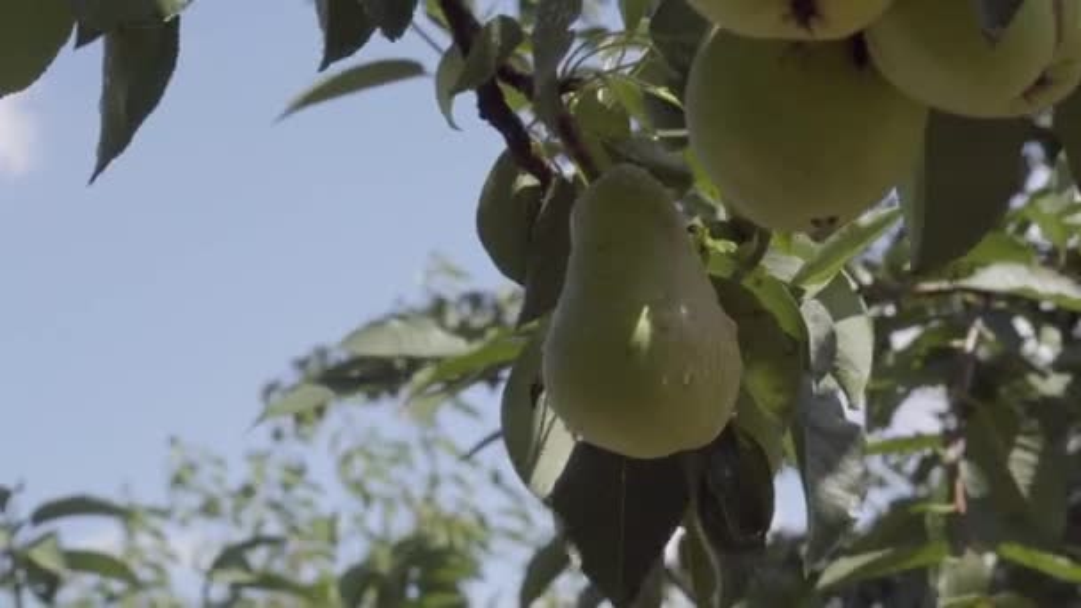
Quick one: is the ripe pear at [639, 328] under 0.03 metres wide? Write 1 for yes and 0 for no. 0
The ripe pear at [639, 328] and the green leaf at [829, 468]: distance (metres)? I'd say 0.179 metres.
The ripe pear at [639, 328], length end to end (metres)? It measures roughly 0.090 metres.
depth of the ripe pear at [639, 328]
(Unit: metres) It's about 0.862 metres away.
